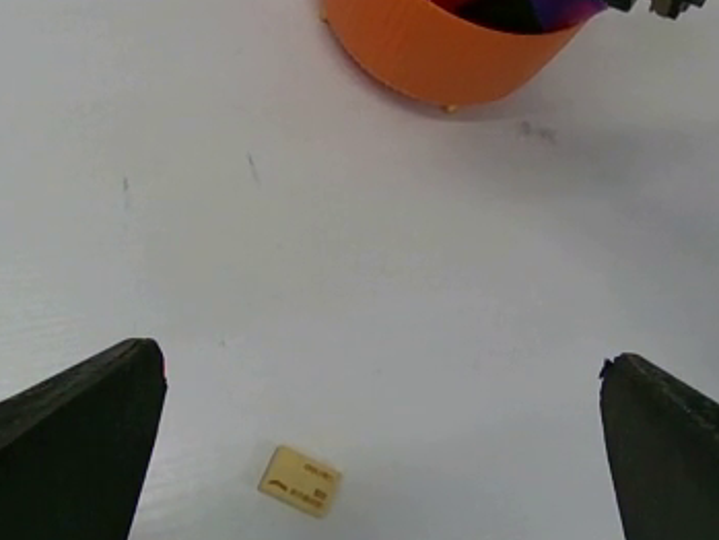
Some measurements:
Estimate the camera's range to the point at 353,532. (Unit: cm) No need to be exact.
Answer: 38 centimeters
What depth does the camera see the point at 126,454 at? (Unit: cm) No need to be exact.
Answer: 14 centimeters
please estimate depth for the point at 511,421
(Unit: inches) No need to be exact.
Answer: 17 inches
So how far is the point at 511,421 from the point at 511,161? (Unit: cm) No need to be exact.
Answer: 15 centimeters
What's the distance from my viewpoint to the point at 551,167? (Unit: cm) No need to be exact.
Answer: 48 centimeters
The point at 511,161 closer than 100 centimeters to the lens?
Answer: Yes
